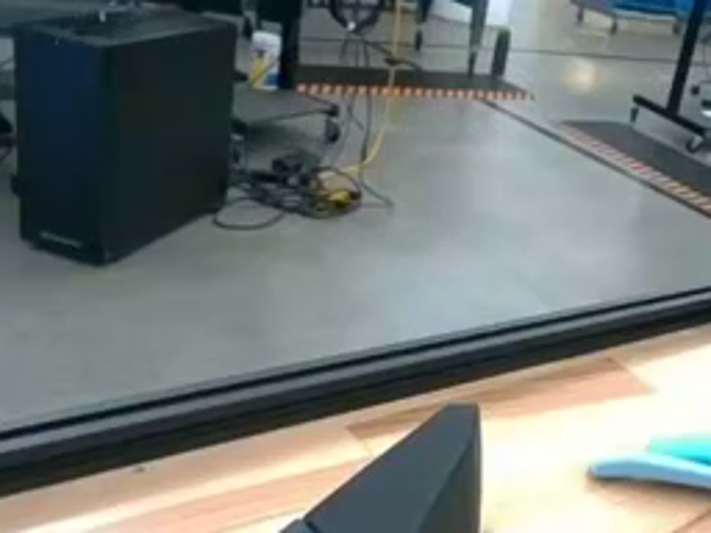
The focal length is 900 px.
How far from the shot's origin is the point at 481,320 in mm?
2426

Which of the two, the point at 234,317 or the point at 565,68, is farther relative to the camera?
the point at 565,68

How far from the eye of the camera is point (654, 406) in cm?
45.2

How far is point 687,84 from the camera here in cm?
496.2

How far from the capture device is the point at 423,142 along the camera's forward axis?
12.892 ft

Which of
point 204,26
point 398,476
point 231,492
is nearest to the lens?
point 398,476

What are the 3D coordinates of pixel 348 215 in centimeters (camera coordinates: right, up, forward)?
(-0.8, 16.8, 303.3)

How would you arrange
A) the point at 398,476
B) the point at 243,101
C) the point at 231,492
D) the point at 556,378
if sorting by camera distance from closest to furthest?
the point at 398,476, the point at 231,492, the point at 556,378, the point at 243,101

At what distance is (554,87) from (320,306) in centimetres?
334.1

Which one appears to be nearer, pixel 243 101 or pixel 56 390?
pixel 56 390

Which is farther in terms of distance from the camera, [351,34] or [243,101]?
[351,34]

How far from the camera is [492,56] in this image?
17.255 ft

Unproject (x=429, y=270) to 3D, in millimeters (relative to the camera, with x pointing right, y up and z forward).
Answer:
(229, -14, 2690)

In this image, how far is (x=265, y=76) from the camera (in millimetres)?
3920

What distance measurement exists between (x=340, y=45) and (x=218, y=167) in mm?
1747

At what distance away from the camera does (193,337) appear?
2.18 meters

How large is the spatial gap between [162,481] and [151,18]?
2383 millimetres

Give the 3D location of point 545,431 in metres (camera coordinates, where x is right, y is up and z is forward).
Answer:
(0.092, -0.080, 0.422)

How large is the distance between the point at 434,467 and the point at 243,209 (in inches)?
114.88

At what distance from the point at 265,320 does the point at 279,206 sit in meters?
0.81

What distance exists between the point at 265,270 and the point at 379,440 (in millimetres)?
2176

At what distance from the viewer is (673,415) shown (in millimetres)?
446

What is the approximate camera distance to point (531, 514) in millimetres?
365
